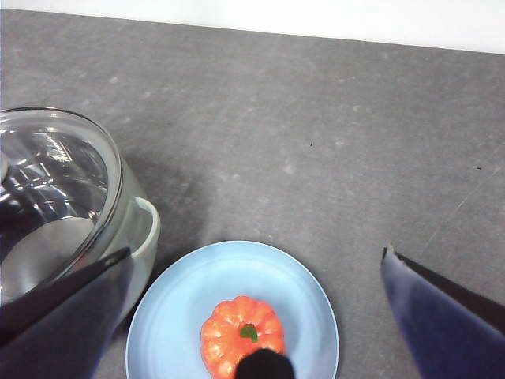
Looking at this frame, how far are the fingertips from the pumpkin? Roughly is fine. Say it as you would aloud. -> twenty centimetres
